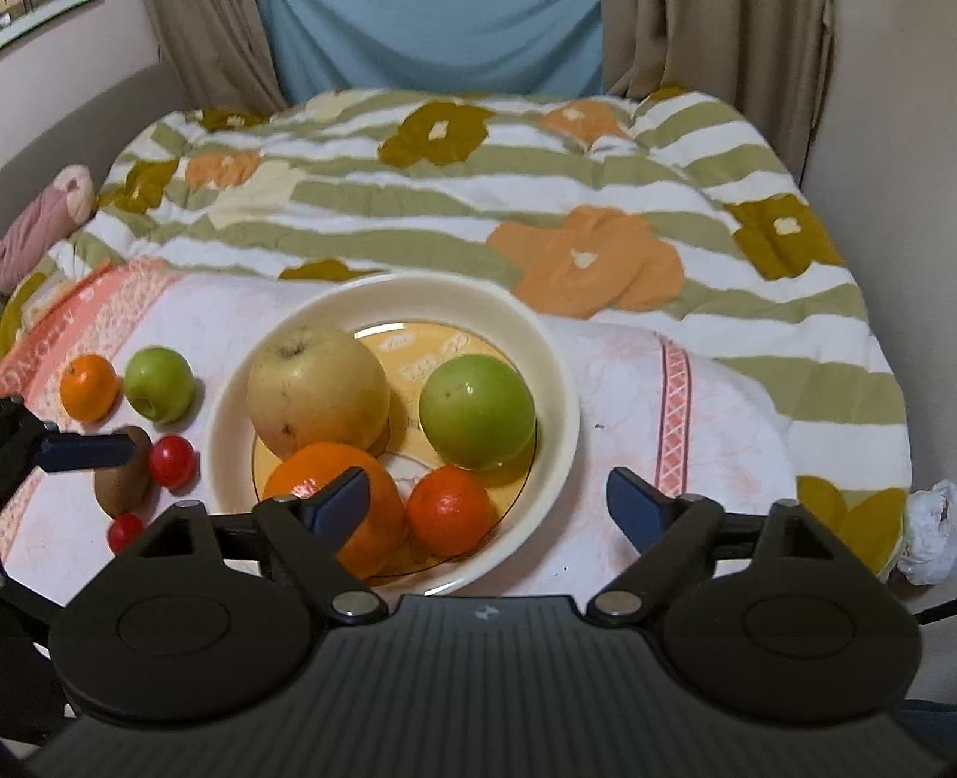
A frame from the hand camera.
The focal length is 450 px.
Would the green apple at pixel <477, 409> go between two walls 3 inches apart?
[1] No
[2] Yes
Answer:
2
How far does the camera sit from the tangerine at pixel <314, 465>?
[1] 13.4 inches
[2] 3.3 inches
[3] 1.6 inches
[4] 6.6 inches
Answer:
4
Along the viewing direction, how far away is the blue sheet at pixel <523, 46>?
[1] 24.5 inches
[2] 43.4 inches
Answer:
2
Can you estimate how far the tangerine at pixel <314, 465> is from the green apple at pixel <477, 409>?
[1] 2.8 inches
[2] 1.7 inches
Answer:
1
